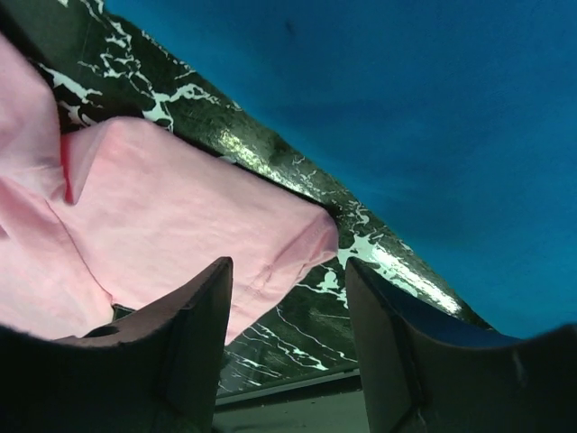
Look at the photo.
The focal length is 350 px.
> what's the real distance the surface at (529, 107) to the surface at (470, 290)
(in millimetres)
86
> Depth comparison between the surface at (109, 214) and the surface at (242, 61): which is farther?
surface at (109, 214)
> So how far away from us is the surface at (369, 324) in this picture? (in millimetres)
106
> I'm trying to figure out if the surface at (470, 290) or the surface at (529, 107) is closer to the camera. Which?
surface at (529, 107)
